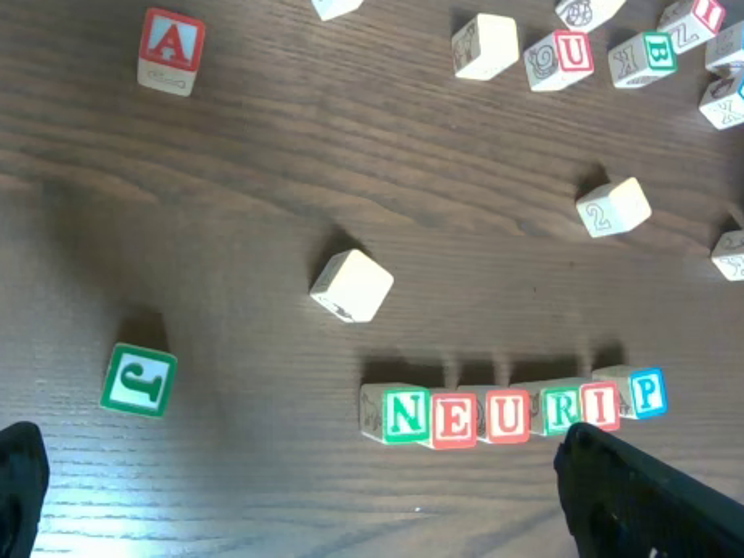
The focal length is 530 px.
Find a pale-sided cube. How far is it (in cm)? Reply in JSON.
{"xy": [484, 42], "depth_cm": 33.4}
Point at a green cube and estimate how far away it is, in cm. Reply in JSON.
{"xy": [141, 373], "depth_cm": 24.8}
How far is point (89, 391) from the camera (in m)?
0.268
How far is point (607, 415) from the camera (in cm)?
32.9
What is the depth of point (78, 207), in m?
0.276
